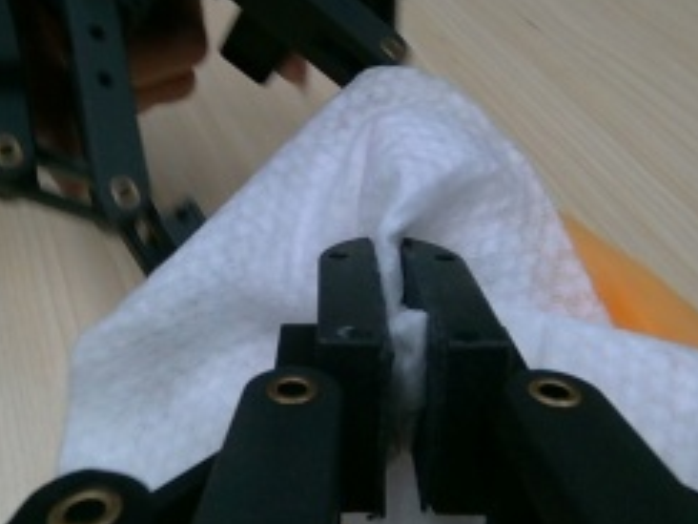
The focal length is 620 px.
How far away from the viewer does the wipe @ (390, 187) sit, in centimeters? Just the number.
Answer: 11
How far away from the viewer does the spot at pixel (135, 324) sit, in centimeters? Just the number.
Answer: 10
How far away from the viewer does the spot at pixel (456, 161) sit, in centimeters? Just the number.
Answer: 11
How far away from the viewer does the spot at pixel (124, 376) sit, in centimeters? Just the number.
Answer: 9
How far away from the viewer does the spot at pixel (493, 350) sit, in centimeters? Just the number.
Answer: 7
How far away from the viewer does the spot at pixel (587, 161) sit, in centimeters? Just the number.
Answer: 30
